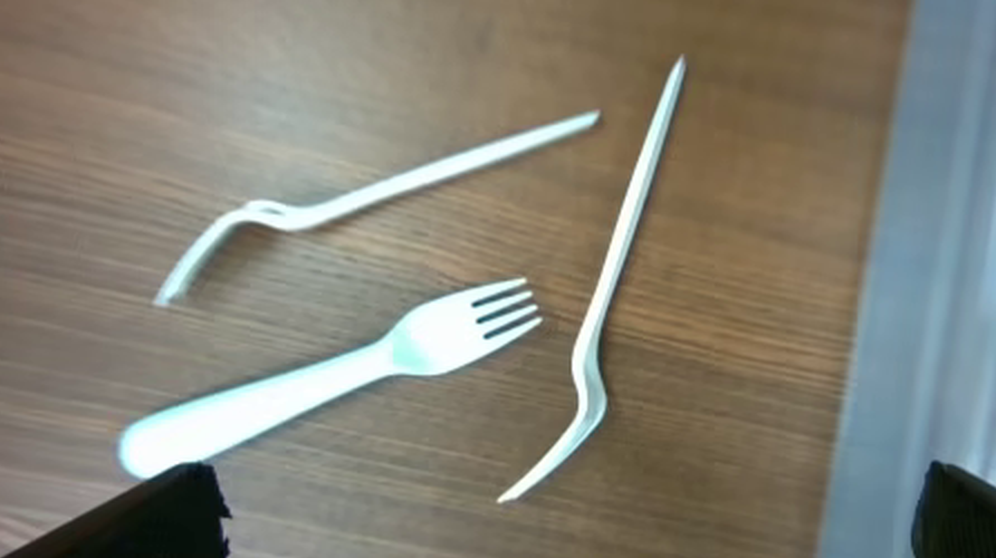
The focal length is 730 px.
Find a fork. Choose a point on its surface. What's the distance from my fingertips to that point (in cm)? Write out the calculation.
Where the fingertips would meet: pixel (567, 500), depth ≈ 9.5 cm
Fork: pixel (474, 320), depth ≈ 26.2 cm
Forward = object depth - fingertip depth = 26.2 - 9.5 = 16.7 cm
Right of the fingertips ≈ -3.5 cm
Down from the fingertips ≈ -0.6 cm
Total distance = √(forward² + right² + down²) = √(16.7² + (-3.5)² + (-0.6)²) = 17.1 cm
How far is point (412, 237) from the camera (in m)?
0.268
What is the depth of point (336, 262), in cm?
26.8
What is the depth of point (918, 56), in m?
0.270
